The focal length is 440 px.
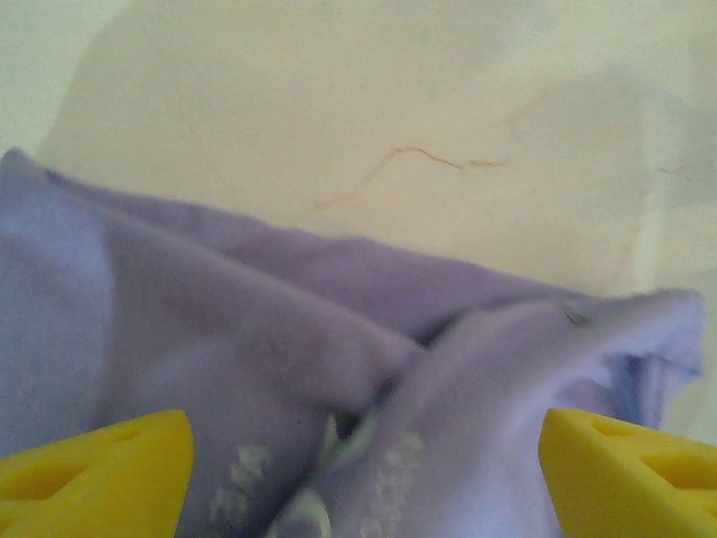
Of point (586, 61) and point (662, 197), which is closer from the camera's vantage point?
point (586, 61)

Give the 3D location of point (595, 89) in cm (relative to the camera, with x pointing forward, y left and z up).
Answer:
(29.0, -15.7, 11.9)

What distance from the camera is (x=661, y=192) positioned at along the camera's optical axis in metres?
0.324

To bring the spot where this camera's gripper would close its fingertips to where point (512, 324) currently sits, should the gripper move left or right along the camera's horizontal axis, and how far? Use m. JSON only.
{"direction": "right", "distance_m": 0.060}

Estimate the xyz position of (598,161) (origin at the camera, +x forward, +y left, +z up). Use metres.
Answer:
(0.280, -0.154, 0.068)

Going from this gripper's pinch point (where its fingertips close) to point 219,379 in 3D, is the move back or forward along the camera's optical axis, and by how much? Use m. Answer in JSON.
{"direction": "forward", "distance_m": 0.034}

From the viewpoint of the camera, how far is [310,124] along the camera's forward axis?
168 millimetres

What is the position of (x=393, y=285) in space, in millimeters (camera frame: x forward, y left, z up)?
(176, -14, -7)

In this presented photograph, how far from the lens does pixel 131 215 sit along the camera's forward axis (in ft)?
0.426

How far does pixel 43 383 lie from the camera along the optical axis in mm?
113

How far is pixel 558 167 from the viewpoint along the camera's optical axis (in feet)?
0.836

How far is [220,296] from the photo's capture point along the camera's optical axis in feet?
0.433

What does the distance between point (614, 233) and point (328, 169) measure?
20.7cm

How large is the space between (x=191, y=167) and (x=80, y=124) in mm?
32

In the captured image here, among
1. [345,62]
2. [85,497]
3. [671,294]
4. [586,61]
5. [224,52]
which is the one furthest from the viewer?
[586,61]

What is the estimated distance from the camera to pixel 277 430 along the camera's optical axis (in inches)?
5.21

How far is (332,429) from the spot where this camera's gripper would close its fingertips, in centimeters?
5.0

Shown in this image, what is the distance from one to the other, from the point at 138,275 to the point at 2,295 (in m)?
0.031

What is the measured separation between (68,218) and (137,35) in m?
0.063

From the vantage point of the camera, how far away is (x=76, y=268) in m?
0.118

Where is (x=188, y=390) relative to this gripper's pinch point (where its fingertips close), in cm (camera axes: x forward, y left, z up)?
(3.0, 5.0, 0.0)

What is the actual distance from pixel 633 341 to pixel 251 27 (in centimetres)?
20.4

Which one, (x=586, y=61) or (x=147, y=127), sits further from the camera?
(x=586, y=61)

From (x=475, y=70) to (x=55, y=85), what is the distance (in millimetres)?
185

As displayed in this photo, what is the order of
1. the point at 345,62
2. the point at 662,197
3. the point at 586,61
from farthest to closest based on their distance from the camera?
the point at 662,197 > the point at 586,61 > the point at 345,62

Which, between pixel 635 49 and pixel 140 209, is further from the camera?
pixel 635 49

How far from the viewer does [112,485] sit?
67 mm
